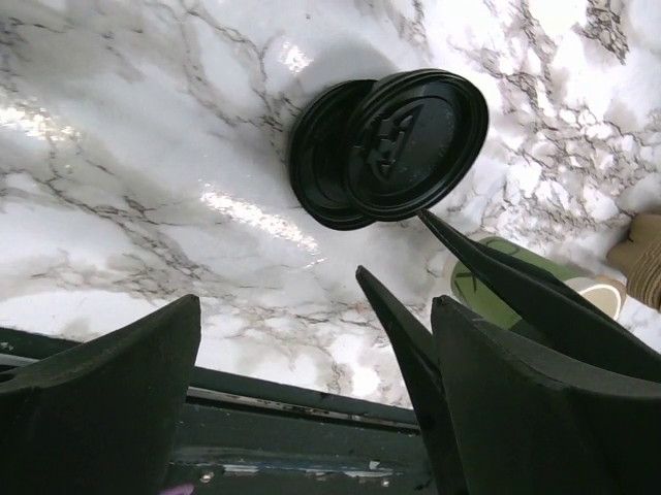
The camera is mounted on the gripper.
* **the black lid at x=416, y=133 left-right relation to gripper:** right
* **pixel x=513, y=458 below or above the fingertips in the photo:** below
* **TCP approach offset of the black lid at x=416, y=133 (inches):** 5
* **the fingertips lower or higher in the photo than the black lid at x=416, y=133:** lower
